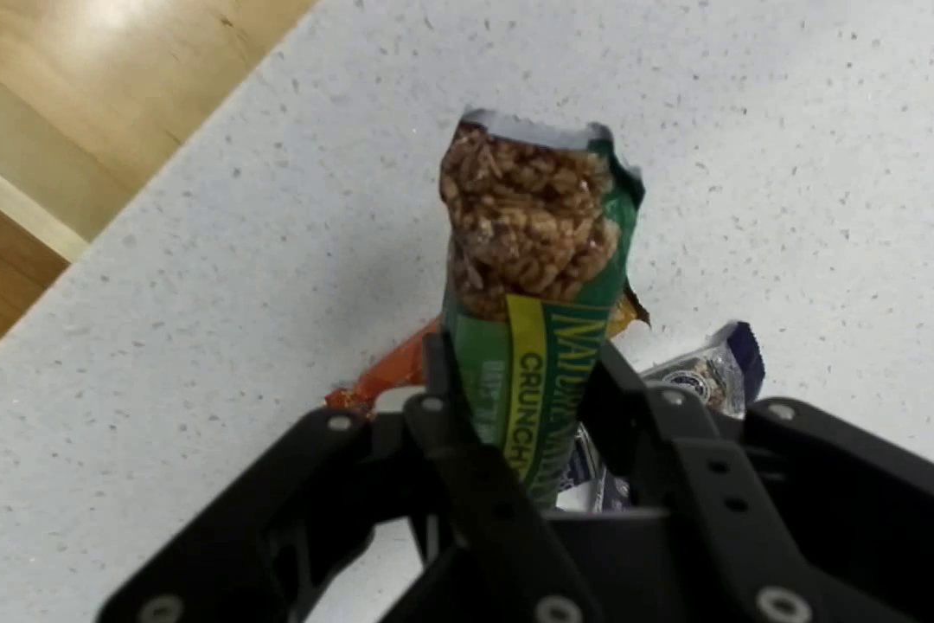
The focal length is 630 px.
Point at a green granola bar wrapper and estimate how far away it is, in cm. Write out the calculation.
Pixel: (542, 193)
Edge pixels: (445, 290), (607, 323)
Span in the image = √((607 - 445)² + (323 - 290)²) = 165 px
Actual span ≈ 3.6 cm
Depth = focal length · actual span / span in the image = 630 · 3.6 / 165 = 13.7 cm
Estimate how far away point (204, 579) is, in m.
0.08
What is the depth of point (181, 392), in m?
0.24
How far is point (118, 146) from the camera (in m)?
0.34
